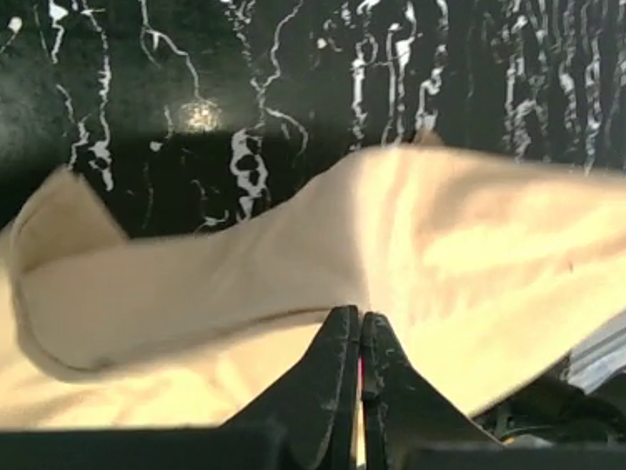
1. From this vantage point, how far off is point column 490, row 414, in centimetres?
It's 62.4 cm away.
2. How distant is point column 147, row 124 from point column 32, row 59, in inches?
approx 2.6 in
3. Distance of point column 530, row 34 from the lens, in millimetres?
I'd say 583 mm.
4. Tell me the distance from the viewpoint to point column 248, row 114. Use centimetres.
Approximately 40.6 cm.
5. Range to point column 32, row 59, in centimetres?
Somewhere near 32.4 cm.
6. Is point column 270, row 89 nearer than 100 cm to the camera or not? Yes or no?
yes
